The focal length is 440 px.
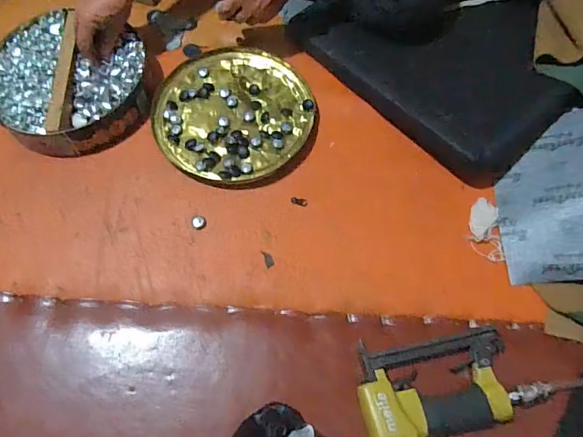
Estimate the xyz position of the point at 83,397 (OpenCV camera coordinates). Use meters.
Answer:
(-0.266, 0.225, 0.556)

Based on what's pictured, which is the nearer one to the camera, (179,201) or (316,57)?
(179,201)

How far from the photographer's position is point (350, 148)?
0.701 metres

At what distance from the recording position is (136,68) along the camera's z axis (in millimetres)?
673

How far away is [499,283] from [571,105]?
0.292 metres

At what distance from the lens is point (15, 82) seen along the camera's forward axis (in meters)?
0.649

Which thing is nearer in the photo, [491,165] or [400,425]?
[400,425]

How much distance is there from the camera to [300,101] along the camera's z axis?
28.44 inches

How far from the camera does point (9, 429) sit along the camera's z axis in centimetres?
54.2

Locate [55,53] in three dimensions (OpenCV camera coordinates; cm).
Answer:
(-39.1, -27.4, 67.2)

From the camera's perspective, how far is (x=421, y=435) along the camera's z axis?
0.533m

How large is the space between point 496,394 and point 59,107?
706 mm

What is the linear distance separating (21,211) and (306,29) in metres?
0.566

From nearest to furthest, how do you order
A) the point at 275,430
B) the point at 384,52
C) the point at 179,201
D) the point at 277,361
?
1. the point at 275,430
2. the point at 277,361
3. the point at 179,201
4. the point at 384,52

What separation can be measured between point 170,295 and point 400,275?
325 mm

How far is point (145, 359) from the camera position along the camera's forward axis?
22.60 inches

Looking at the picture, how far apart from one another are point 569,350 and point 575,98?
0.357 meters

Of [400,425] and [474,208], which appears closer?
[400,425]

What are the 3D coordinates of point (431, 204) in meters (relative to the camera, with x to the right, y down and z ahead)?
(0.208, -0.024, 0.683)

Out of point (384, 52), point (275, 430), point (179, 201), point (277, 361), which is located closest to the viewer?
point (275, 430)

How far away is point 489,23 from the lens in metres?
0.716

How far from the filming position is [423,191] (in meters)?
0.687

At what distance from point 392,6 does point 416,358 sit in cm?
52.5
